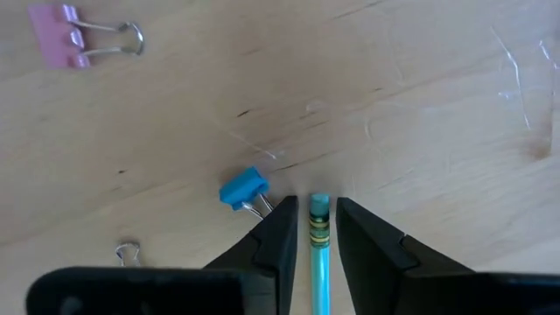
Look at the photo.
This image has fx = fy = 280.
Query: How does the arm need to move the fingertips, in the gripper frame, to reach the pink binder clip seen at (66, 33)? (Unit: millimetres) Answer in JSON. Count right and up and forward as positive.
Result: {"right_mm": -64, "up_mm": 61, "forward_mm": -20}
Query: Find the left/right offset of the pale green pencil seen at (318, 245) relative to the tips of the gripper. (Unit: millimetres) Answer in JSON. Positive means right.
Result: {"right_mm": 3}
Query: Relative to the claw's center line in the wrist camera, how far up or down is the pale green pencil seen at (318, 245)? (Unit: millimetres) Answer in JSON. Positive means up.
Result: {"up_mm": -9}
